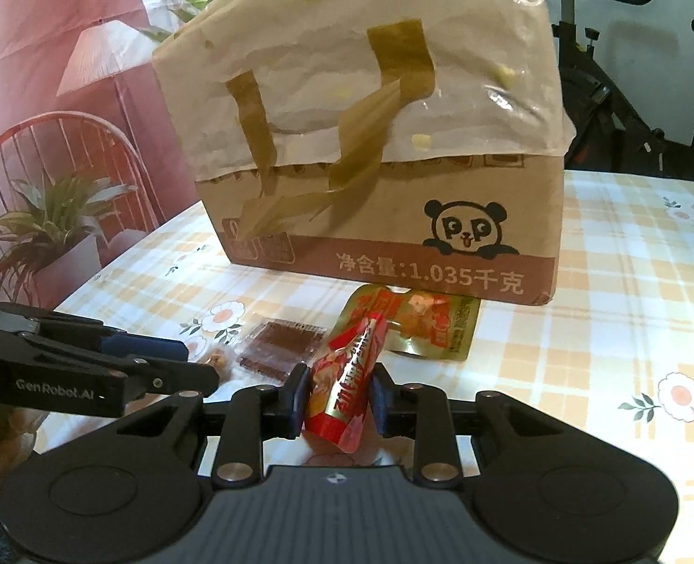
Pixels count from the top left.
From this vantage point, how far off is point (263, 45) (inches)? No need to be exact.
Approx. 7in.

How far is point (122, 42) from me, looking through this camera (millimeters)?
Approx. 435mm.

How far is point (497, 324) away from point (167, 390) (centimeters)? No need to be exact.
Approx. 18cm.

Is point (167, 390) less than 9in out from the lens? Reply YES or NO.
YES.

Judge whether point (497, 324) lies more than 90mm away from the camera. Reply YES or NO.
YES.

